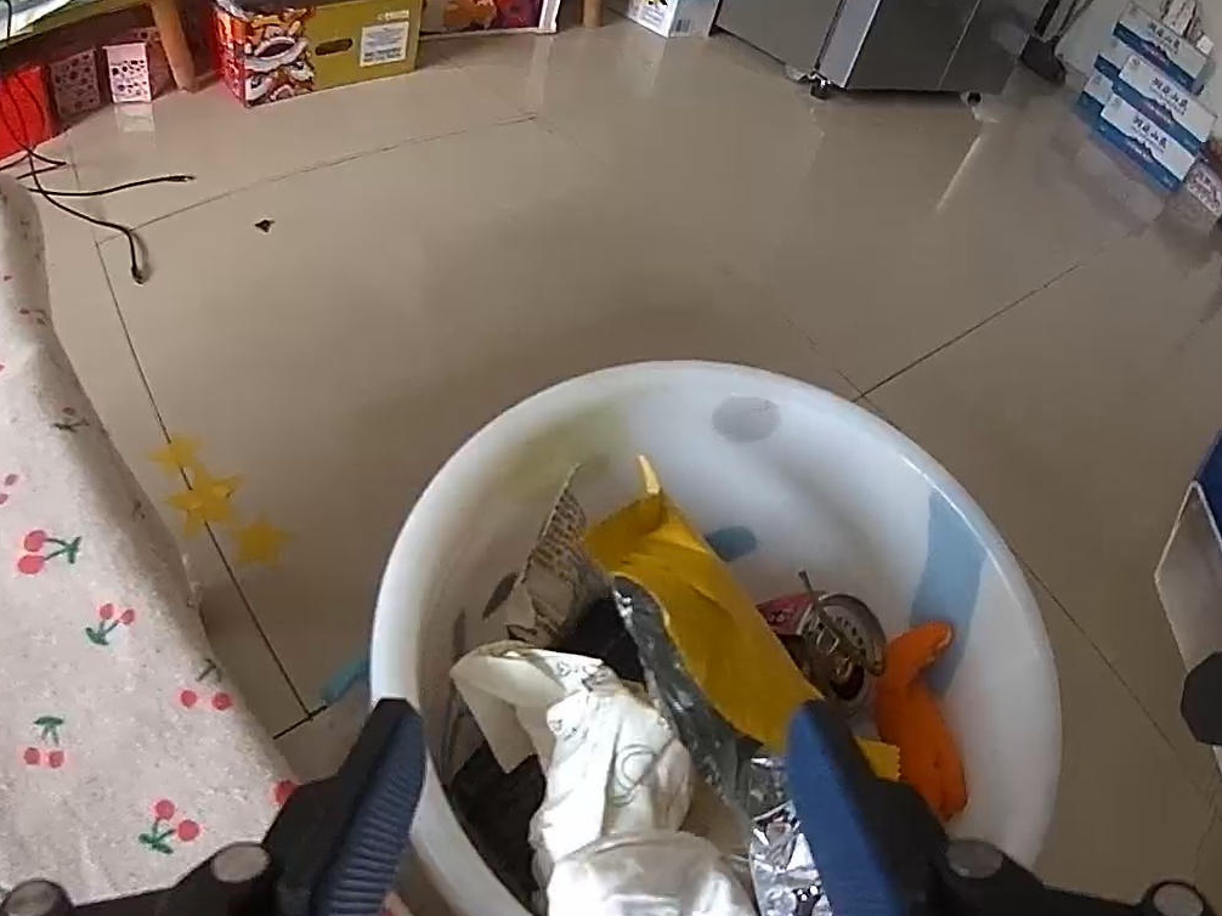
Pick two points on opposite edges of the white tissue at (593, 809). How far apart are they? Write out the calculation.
Real span ≈ 3.8 cm
Edge pixels: (530, 835), (692, 771)
Apparent span = √((692 - 530)² + (835 - 771)²) = 174 px
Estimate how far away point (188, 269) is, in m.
0.63
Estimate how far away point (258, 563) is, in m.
0.49
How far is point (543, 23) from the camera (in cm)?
112.3
